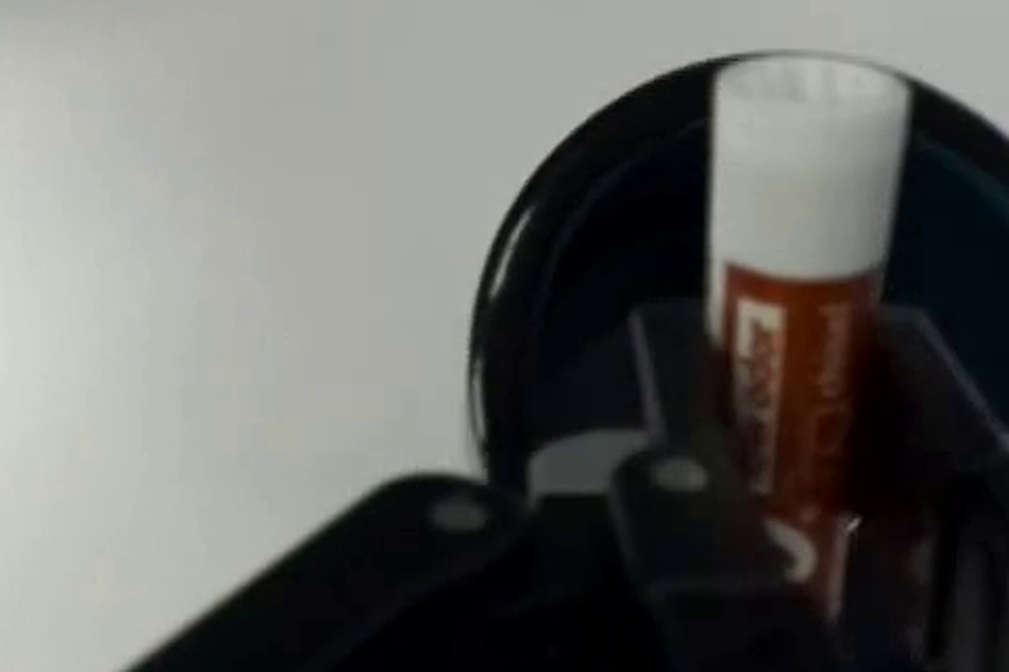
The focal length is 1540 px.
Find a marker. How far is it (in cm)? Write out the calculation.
Pixel: (806, 171)
Edge pixels: (795, 531), (813, 54)
Size in pixels = sqrt((813 - 795)^2 + (531 - 54)^2) = 477 px
Physical size: about 4.9 cm
Depth = focal length * physical size / size in pixels = 1540 * 4.9 / 477 = 15.8 cm
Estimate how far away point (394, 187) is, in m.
0.33
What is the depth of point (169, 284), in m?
0.32
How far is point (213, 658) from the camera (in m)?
0.10
